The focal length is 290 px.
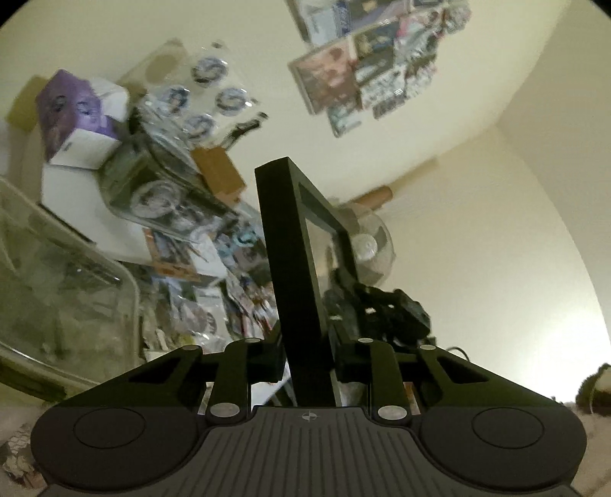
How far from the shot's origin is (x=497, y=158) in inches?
56.81

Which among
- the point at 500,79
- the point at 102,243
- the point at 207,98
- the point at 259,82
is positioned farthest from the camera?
the point at 500,79

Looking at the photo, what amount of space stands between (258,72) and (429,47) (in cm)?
52.3

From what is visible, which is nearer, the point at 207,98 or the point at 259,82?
the point at 207,98

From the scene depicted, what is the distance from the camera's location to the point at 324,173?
1.026 m

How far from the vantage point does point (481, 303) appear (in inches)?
54.89

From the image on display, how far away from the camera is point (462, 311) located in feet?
4.632

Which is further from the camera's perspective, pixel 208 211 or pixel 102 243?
pixel 208 211

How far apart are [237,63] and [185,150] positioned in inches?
9.27

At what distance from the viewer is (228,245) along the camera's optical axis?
0.717 meters

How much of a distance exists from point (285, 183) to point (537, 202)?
1.965 metres

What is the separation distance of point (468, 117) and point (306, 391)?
61.51 inches

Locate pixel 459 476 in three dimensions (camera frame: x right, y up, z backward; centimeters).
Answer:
(2.8, -4.0, -3.6)

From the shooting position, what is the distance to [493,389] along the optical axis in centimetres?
6.1

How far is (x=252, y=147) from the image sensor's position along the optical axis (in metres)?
0.689

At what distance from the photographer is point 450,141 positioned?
4.462ft

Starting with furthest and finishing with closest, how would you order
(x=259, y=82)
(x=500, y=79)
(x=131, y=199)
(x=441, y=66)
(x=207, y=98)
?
(x=500, y=79)
(x=441, y=66)
(x=259, y=82)
(x=207, y=98)
(x=131, y=199)

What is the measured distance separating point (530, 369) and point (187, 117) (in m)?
2.027

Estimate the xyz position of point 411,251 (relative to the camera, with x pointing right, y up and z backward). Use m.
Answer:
(0.568, 0.065, -1.497)

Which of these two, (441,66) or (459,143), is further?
(459,143)

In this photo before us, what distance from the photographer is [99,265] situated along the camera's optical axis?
0.236m

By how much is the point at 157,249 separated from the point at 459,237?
153.2 centimetres

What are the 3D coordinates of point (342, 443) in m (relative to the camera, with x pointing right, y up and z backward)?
(0.007, -0.037, -0.050)
